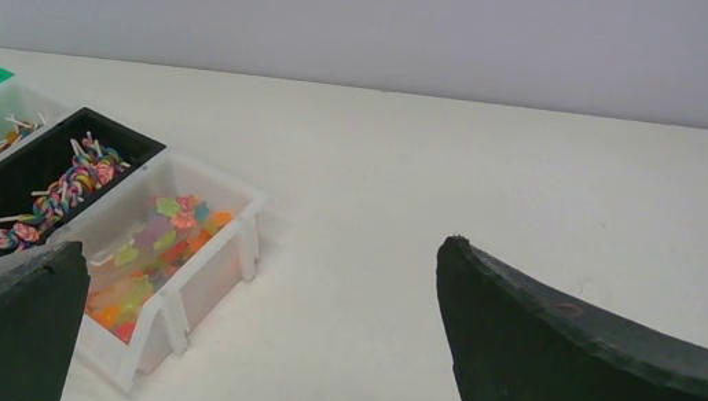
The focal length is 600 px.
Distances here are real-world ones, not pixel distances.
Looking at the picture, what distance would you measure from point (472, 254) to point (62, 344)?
0.09 m

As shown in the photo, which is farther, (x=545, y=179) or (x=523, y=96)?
(x=523, y=96)

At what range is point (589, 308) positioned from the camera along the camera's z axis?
0.10m

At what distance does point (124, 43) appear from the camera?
75.6 cm

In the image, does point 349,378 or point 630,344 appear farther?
point 349,378

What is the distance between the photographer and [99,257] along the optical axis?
19.33 inches

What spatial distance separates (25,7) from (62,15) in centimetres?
5.8

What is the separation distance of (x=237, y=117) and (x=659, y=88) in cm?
45.6

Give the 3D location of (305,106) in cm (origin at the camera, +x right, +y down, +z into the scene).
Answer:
(-6.0, -11.4, 71.1)

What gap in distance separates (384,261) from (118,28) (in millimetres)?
479

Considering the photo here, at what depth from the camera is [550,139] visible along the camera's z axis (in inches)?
26.62

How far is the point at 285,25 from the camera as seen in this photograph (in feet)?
2.27

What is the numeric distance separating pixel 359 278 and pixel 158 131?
310 millimetres

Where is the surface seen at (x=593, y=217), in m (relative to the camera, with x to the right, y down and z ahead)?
(0.220, 0.015, 0.595)

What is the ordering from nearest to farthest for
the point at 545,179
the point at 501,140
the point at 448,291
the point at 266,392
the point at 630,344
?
the point at 630,344 → the point at 448,291 → the point at 266,392 → the point at 545,179 → the point at 501,140

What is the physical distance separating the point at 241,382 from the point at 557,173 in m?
0.38

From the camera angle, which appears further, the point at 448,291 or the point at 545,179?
the point at 545,179

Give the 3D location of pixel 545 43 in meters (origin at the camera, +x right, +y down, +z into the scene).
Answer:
(0.197, -0.166, 0.651)

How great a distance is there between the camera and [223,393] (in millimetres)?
443

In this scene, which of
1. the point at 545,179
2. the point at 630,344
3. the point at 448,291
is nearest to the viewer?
the point at 630,344

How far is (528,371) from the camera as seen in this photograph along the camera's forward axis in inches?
4.08

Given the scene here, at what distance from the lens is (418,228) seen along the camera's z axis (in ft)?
1.89

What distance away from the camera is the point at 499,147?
0.66 metres
